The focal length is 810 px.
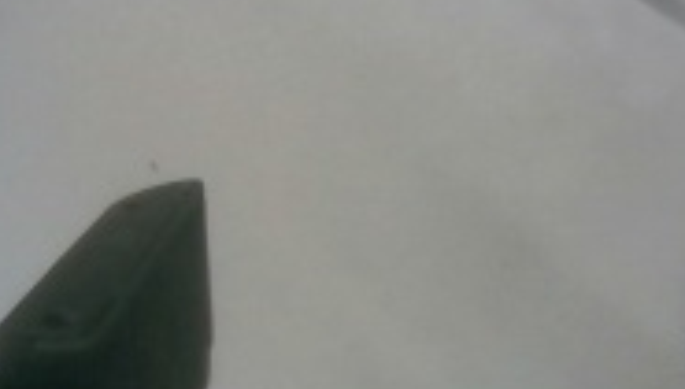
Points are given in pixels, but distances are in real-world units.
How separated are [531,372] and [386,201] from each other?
5.9 centimetres

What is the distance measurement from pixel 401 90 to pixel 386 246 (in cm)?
4.9

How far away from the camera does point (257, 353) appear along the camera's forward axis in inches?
8.09

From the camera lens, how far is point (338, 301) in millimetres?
208

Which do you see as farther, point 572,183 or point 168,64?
point 168,64

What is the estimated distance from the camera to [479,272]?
0.21m

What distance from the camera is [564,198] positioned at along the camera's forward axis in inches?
8.29

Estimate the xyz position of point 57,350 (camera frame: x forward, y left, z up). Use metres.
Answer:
(0.066, 0.023, -0.012)

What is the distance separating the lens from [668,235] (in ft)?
0.66

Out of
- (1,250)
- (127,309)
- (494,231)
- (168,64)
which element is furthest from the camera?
(168,64)

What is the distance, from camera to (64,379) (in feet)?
0.22

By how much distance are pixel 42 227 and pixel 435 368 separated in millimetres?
118

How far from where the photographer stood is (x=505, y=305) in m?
0.20

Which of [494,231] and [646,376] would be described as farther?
[494,231]

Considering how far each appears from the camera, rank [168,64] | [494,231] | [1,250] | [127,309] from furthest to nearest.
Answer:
1. [168,64]
2. [1,250]
3. [494,231]
4. [127,309]

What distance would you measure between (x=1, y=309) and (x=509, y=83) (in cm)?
15.3

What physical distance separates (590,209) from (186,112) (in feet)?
0.39

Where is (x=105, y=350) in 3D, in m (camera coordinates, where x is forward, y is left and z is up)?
(0.068, 0.020, -0.013)

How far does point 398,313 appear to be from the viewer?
20.4 cm

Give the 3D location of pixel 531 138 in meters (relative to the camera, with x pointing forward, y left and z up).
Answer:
(0.220, -0.052, 0.015)

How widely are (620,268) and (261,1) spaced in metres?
0.14

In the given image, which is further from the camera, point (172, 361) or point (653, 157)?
point (653, 157)

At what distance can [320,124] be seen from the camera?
23.3 cm
